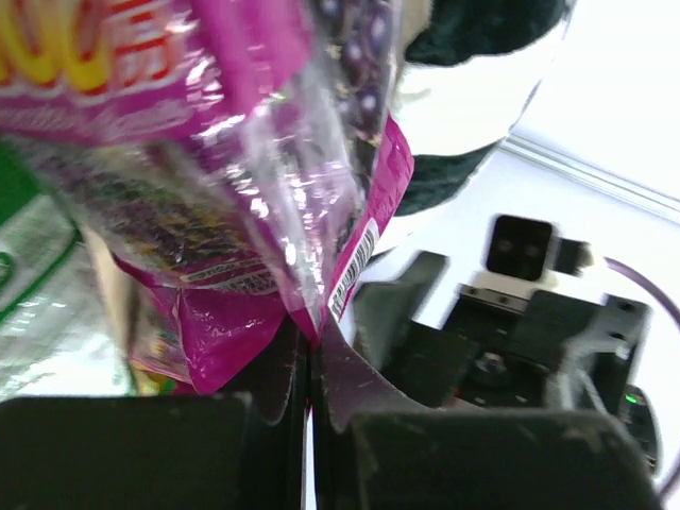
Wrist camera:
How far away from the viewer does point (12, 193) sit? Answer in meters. 0.106
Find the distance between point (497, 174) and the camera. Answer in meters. 0.964
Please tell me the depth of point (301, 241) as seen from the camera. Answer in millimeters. 113
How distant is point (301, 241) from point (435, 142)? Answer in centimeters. 36.7
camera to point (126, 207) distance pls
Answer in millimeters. 99
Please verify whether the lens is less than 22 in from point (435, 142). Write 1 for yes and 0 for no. 1
